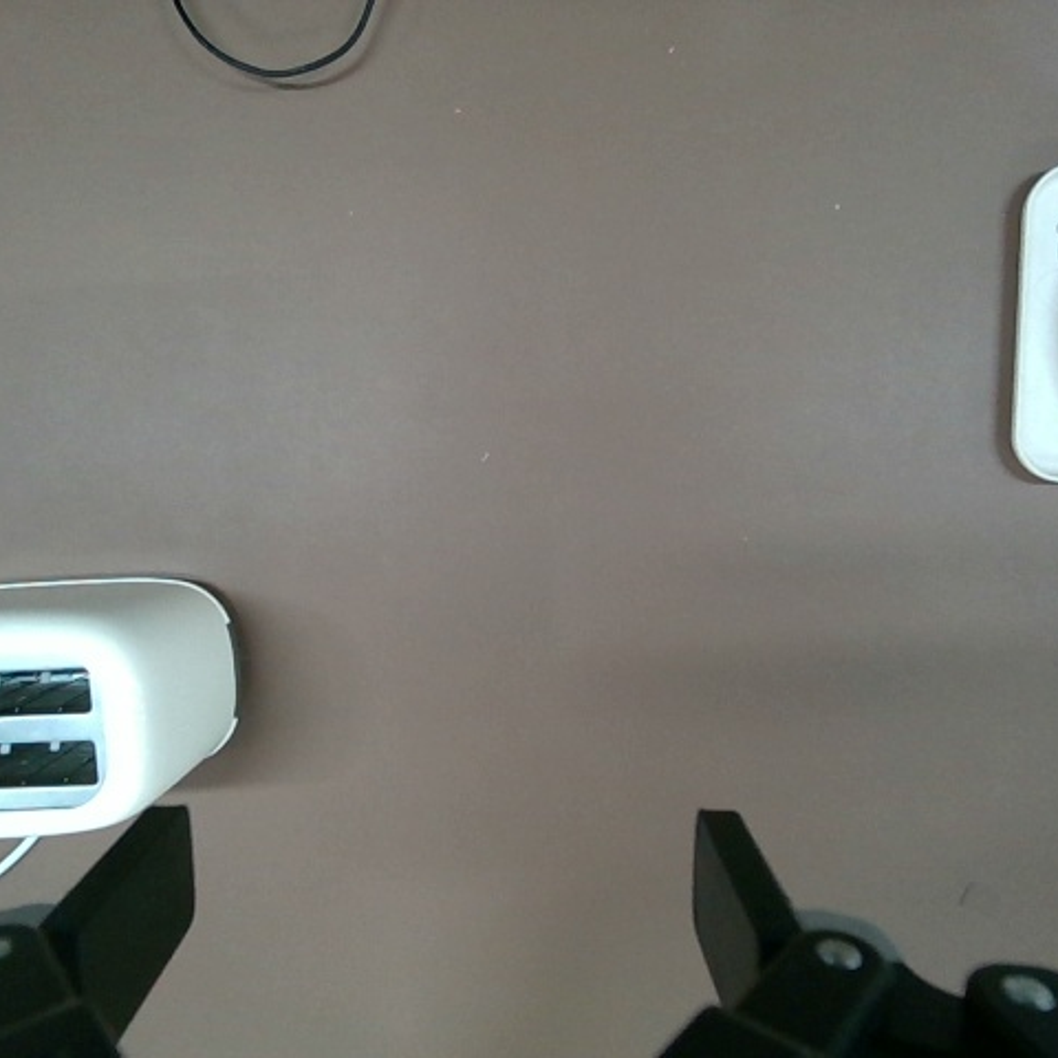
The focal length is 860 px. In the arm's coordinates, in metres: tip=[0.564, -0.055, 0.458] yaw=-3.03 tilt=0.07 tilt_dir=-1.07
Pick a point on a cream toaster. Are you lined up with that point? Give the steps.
Cream toaster: at (7, 717)
Where the gripper would land: (500, 607)
Error right in the picture ≈ -0.288 m
Error up in the picture ≈ -0.045 m
Picture right, in the arm's axes = (cos(yaw), sin(yaw)) = (cos(-3.03), sin(-3.03)) = (-0.994, -0.111)
Picture up, in the arm's axes = (-sin(yaw), cos(yaw)) = (0.111, -0.994)
Move = error right × picture right + error up × picture up = -0.288 × (-0.994, -0.111) + (-0.045) × (0.111, -0.994) = (0.281, 0.077) m
Goal = tip + move = (0.564, -0.055) + (0.281, 0.077) = (0.845, 0.022) m
Length of the move = √(0.281² + 0.077²) = 0.291 m
Lined up (within 0.02 m)? 0.291 ≥ 0.02, so no
